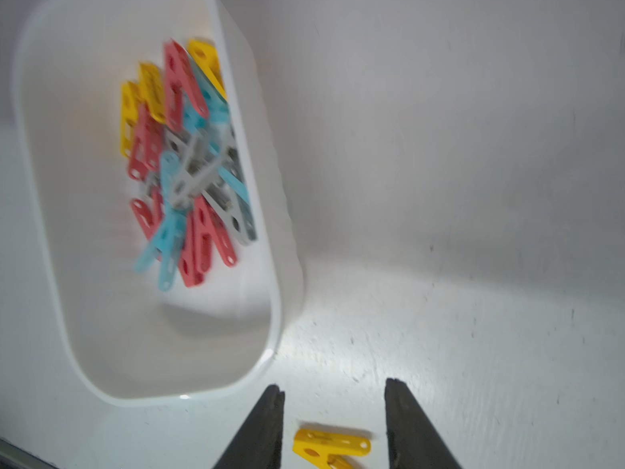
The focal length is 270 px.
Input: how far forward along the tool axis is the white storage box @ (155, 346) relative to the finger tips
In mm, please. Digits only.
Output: 80
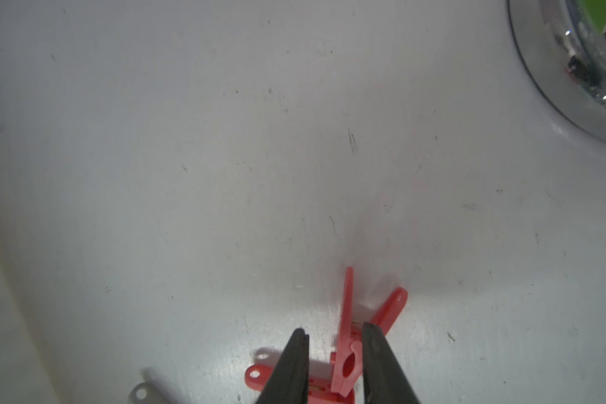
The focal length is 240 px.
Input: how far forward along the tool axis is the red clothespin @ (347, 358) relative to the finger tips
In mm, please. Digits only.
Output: 9
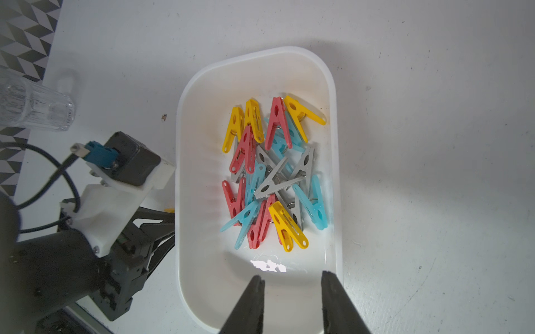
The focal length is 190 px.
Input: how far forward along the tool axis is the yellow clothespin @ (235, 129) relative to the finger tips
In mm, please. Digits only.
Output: 162
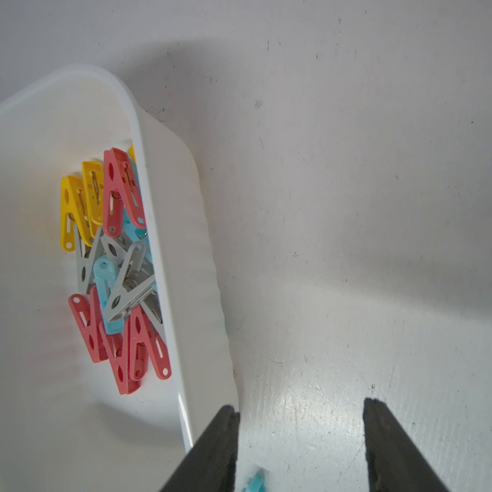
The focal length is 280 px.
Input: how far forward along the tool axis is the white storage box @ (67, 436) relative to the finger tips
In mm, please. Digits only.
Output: 60
